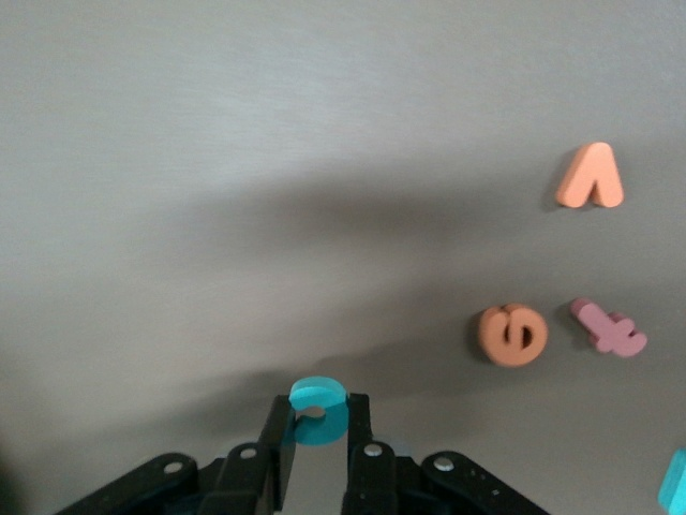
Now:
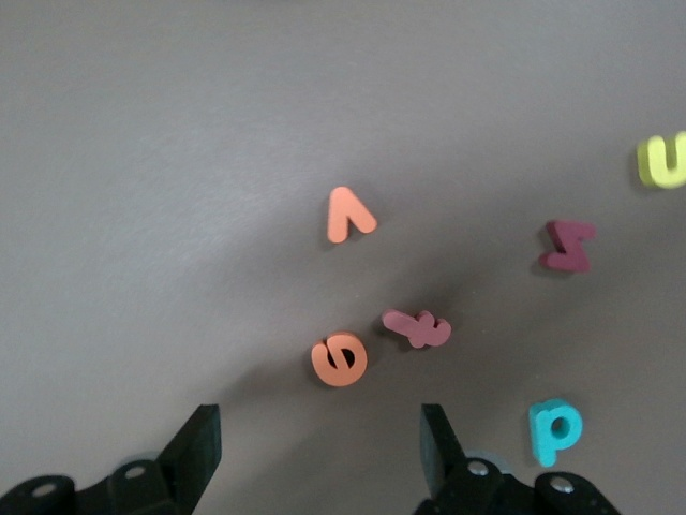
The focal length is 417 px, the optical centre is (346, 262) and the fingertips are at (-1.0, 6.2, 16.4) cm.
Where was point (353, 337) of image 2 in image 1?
[538, 317]
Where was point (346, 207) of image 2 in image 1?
[598, 169]
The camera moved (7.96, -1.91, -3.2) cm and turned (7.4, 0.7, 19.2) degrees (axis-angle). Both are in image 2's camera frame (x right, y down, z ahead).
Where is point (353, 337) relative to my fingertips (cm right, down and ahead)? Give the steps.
In image 1: (538, 317)
Lens distortion: small
Corrected for the turn = (538, 317) rotated by (-7.4, -0.7, -19.2) degrees = (551, 305)
Shift in x = 551 - 353 = 198 px
Pixels from centre = 551 - 346 = 205 px
Depth = (focal length * move right - pixels from centre * move ahead) / shift = (417 * 7.96 - 205 * (-3.2)) / 198 = (3319.32 - (-656)) / 198 = 3975.32 / 198 = 20.1 cm
Right of the camera = (x - centre x) * depth / focal length = (353 - 346) * 20.1 / 417 = 0.3 cm
Down from the camera = (y - centre y) * depth / focal length = (337 - 262) * 20.1 / 417 = 3.6 cm
From the fingertips = (right, down, depth) - fingertips = (0.3, 3.6, 20.1) - (-1.0, 6.2, 16.4) = (1.3, -2.6, 3.7) cm
Between the fingers? no
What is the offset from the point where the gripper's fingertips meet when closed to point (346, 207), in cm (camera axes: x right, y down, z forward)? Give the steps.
In image 1: (598, 169)
Lens distortion: small
Corrected for the turn = (598, 169) rotated by (-7.4, -0.7, -19.2) degrees = (549, 150)
Shift in x = 549 - 346 = 203 px
Pixels from centre = 549 - 346 = 203 px
Depth = (focal length * move right - pixels from centre * move ahead) / shift = (417 * 7.96 - 203 * (-3.2)) / 203 = (3319.32 - (-649.6)) / 203 = 3968.92 / 203 = 19.6 cm
Right of the camera = (x - centre x) * depth / focal length = (346 - 346) * 19.6 / 417 = 0.0 cm
Down from the camera = (y - centre y) * depth / focal length = (207 - 262) * 19.6 / 417 = -2.6 cm
From the fingertips = (right, down, depth) - fingertips = (0.0, -2.6, 19.6) - (-1.0, 6.2, 16.4) = (1.0, -8.8, 3.2) cm
Between the fingers? no
